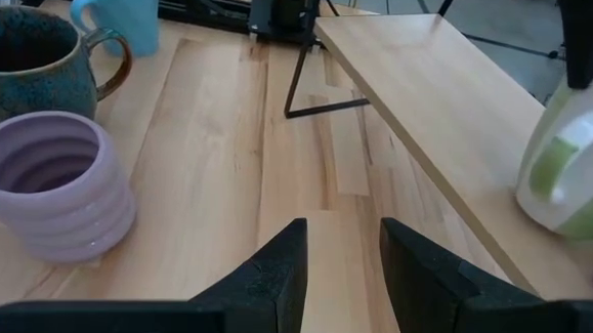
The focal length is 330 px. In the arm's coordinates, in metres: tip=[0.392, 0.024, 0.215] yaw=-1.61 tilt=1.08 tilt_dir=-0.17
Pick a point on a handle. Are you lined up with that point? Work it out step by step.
Handle: pixel (590, 126)
Where the gripper would land, going straight down: below the picture
Error right in the picture ≈ 0.157 m
Error up in the picture ≈ 0.091 m
Picture right, in the arm's axes = (cos(yaw), sin(yaw)) = (cos(-1.61), sin(-1.61)) = (-0.039, -0.999)
Picture up, in the arm's axes = (-sin(yaw), cos(yaw)) = (0.999, -0.039)
Move = error right * picture right + error up * picture up = 0.157 * (-0.039, -0.999) + 0.091 * (0.999, -0.039) = (0.085, -0.160) m
New position = tip + move = (0.392, 0.024) + (0.085, -0.160) = (0.477, -0.136) m
Distance to move = sqrt(0.085^2 + (-0.160)^2) = 0.181 m
Lined up (within 0.02 m)? 0.181 >= 0.02, so no
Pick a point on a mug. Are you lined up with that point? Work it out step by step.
Mug: pixel (42, 75)
Where the gripper would land, going straight down: below the picture
Error right in the picture ≈ -0.214 m
Error up in the picture ≈ 0.177 m
Picture right, in the arm's axes = (cos(yaw), sin(yaw)) = (cos(-1.61), sin(-1.61)) = (-0.039, -0.999)
Picture up, in the arm's axes = (-sin(yaw), cos(yaw)) = (0.999, -0.039)
Move = error right * picture right + error up * picture up = -0.214 * (-0.039, -0.999) + 0.177 * (0.999, -0.039) = (0.185, 0.207) m
New position = tip + move = (0.392, 0.024) + (0.185, 0.207) = (0.577, 0.231) m
Distance to move = sqrt(0.185^2 + 0.207^2) = 0.278 m
Lined up (within 0.02 m)? 0.278 >= 0.02, so no
